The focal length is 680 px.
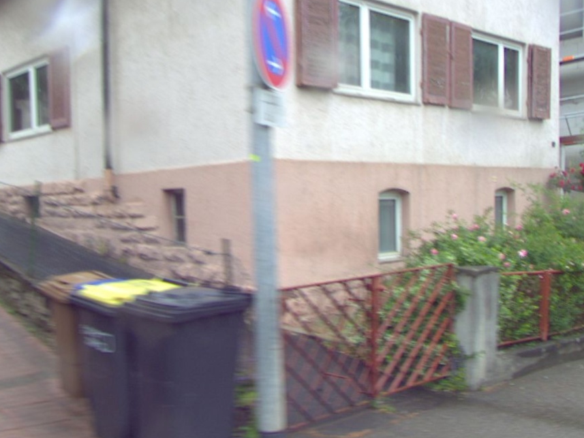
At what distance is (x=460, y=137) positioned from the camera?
1097 centimetres

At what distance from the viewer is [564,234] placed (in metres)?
8.76

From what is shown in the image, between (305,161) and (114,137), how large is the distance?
10.6 ft

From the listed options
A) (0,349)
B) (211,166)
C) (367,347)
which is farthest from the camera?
(211,166)

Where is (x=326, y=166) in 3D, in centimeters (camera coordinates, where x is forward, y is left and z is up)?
(860, -42, 63)

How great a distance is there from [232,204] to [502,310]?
3270mm

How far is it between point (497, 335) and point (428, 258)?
3.62 feet

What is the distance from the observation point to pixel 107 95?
32.3ft

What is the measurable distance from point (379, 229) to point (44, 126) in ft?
20.2

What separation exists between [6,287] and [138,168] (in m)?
2.88

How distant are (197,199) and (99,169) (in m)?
2.43

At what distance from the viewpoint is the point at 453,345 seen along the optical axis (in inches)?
251

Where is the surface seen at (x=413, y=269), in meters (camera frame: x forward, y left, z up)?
(6.73, -1.16, -0.47)

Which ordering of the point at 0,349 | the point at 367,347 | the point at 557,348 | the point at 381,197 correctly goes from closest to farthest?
1. the point at 0,349
2. the point at 367,347
3. the point at 557,348
4. the point at 381,197

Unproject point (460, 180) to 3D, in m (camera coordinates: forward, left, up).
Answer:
(10.91, -2.58, 0.57)

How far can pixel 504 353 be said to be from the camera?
6.61 m

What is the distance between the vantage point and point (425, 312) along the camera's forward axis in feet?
21.0

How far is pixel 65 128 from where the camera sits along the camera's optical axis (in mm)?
10884

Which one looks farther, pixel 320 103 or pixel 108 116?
pixel 108 116

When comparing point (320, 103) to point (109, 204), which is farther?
point (109, 204)

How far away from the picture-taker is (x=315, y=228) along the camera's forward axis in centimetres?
846

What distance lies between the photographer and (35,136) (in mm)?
11623

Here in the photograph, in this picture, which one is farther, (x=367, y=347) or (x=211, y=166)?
(x=211, y=166)
